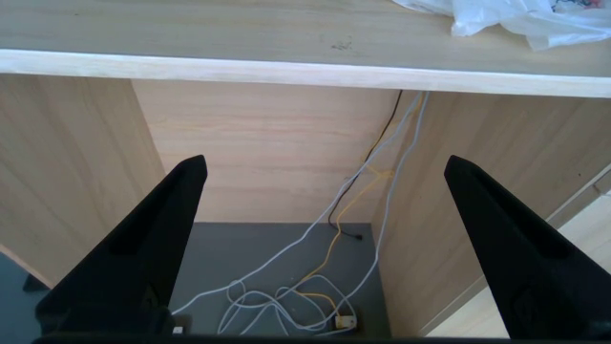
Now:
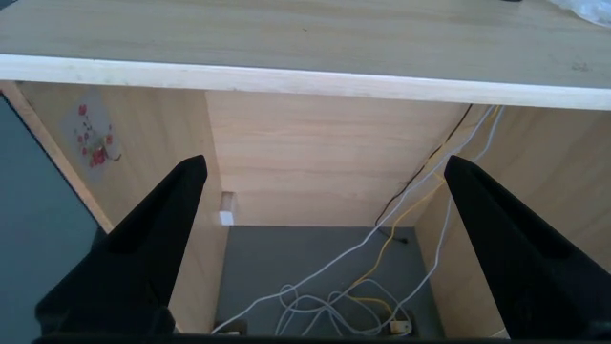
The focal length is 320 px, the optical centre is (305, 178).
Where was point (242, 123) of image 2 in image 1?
[176, 119]
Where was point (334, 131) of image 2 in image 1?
[268, 126]
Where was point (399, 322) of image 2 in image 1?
[344, 317]
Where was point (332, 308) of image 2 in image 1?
[278, 303]
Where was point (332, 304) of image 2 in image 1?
[279, 299]
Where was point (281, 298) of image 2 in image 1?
[228, 293]
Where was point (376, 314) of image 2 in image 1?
[322, 309]
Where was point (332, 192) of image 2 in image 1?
[280, 188]
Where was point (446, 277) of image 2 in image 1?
[391, 273]
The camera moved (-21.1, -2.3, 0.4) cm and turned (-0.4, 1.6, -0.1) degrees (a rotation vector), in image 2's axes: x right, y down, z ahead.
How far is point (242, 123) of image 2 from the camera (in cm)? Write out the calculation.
Same point in image 1: (176, 119)
Lens distortion: small
Corrected for the turn = (176, 119) rotated by (0.4, -1.6, 0.1) degrees = (165, 116)
Disparity in x = 165 - 242 = -77 px
Pixels from centre = 165 - 305 = -140 px
Depth = (focal length * move right - pixels from centre * move ahead) / disparity = (320 * (-21.1) - (-140) * 0.4) / (-77) = (-6752 - (-56)) / (-77) = -6696 / (-77) = 87.0 cm
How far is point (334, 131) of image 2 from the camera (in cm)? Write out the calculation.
Same point in image 1: (268, 126)
Lens distortion: small
Corrected for the turn = (268, 126) rotated by (0.4, -1.6, 0.1) degrees = (259, 123)
Disparity in x = 259 - 334 = -75 px
Pixels from centre = 259 - 305 = -46 px
Depth = (focal length * move right - pixels from centre * move ahead) / disparity = (320 * (-21.1) - (-46) * 0.4) / (-75) = (-6752 - (-18.4)) / (-75) = -6733.6 / (-75) = 89.8 cm
